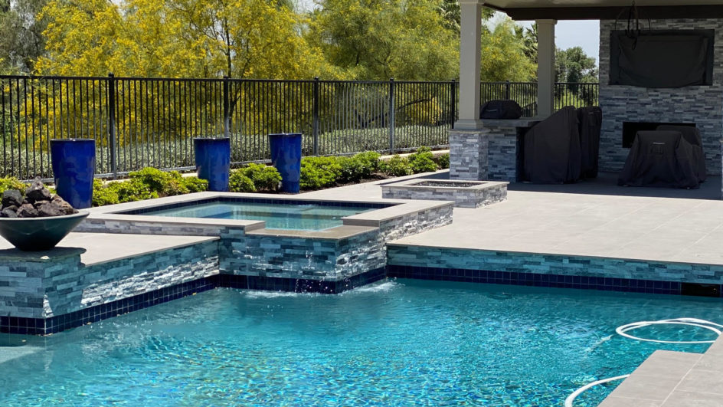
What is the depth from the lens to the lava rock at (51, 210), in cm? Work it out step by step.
Edge pixels: (37, 209), (62, 208)
Real size parallel to the image plane ≈ 18.4 cm
Size in pixels = sqrt((62 - 37)^2 + (209 - 208)^2) = 25 px
Focal length ≈ 1000 px
Depth = focal length * real size / size in pixels = 1000 * 18.4 / 25 = 736.0 cm
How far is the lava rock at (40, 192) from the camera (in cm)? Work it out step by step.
Edge pixels: (24, 194), (52, 194)
Real size parallel to the image plane ≈ 20.5 cm
Size in pixels = 52 - 24 = 28 px
Depth = focal length * real size / size in pixels = 1000 * 20.5 / 28 = 732.1 cm
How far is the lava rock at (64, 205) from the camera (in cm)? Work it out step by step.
Edge pixels: (53, 194), (76, 213)
Real size parallel to the image plane ≈ 21.9 cm
Size in pixels = sqrt((76 - 53)^2 + (213 - 194)^2) = 30 px
Depth = focal length * real size / size in pixels = 1000 * 21.9 / 30 = 730.0 cm
